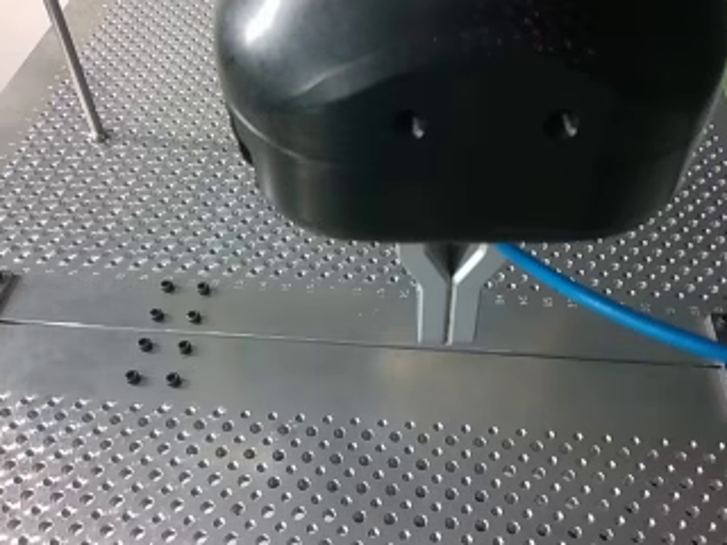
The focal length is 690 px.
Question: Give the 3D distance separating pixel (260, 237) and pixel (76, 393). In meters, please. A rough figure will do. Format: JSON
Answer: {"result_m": 0.20}

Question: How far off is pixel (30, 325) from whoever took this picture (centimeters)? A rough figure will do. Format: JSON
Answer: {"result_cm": 56}

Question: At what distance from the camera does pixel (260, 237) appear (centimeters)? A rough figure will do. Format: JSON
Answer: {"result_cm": 62}

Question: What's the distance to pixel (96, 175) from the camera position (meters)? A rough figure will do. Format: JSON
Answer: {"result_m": 0.68}

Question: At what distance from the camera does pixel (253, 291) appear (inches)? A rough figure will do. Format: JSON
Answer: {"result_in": 23}

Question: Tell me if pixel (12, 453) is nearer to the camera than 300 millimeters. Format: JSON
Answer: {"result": false}

